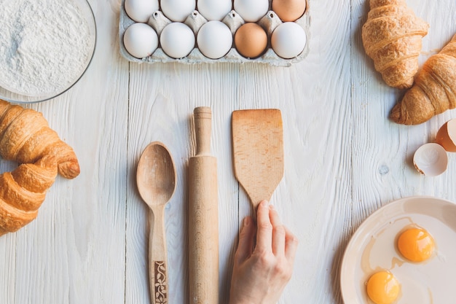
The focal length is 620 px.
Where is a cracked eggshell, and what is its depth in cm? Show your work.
Location: (430, 160)
Edge pixels: (413, 157), (447, 162)
Span in pixels = sqrt((447 - 413)^2 + (162 - 157)^2) = 34 px
Physical span: about 4.4 cm
Distance = focal length * physical span / span in pixels = 620 * 4.4 / 34 = 80.2 cm
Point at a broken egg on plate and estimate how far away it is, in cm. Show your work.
Location: (416, 244)
Edge pixels: (399, 237), (433, 251)
Span in pixels = sqrt((433 - 399)^2 + (251 - 237)^2) = 37 px
Physical span: about 4.6 cm
Distance = focal length * physical span / span in pixels = 620 * 4.6 / 37 = 77.1 cm
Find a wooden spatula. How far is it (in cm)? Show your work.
Location: (258, 152)
Edge pixels: (256, 109), (256, 209)
Span in pixels = 209 - 109 = 100 px
Physical span: about 12.6 cm
Distance = focal length * physical span / span in pixels = 620 * 12.6 / 100 = 78.1 cm
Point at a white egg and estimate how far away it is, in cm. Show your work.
Location: (214, 39)
Edge pixels: (214, 58), (215, 20)
Span in pixels = sqrt((215 - 214)^2 + (58 - 20)^2) = 38 px
Physical span: about 4.5 cm
Distance = focal length * physical span / span in pixels = 620 * 4.5 / 38 = 73.4 cm
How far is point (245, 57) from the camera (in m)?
0.76
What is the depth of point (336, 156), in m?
0.80
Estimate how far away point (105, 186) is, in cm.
78.7
